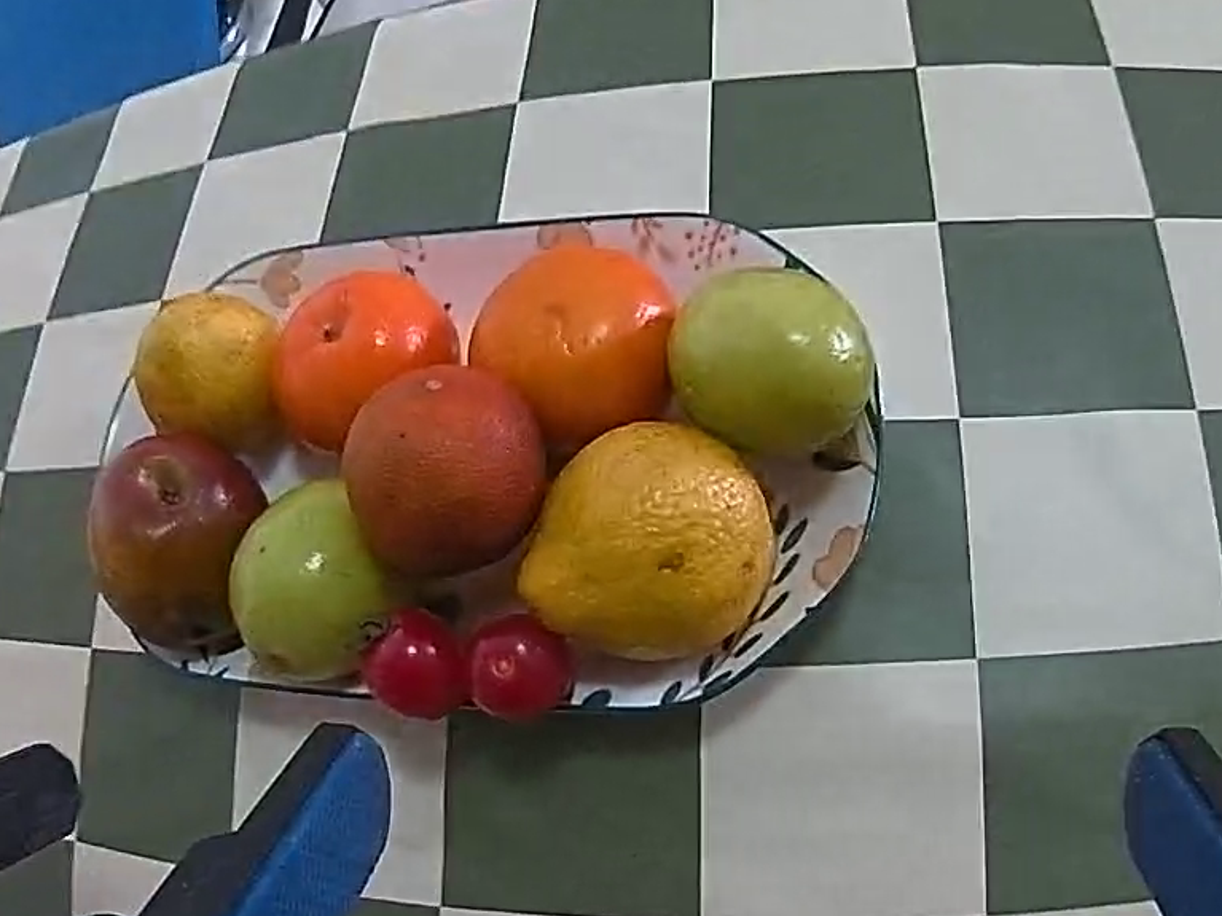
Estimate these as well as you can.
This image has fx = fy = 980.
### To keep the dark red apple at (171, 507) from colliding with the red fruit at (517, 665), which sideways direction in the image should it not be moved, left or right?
right

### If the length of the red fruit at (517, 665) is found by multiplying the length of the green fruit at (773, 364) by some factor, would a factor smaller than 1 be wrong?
no

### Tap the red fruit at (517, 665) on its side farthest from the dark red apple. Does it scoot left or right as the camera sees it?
left

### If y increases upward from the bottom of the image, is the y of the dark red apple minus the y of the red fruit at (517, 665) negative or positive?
positive

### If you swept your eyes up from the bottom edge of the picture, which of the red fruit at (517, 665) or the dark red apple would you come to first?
the red fruit

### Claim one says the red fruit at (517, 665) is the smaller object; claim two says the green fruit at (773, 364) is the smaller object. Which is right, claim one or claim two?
claim one

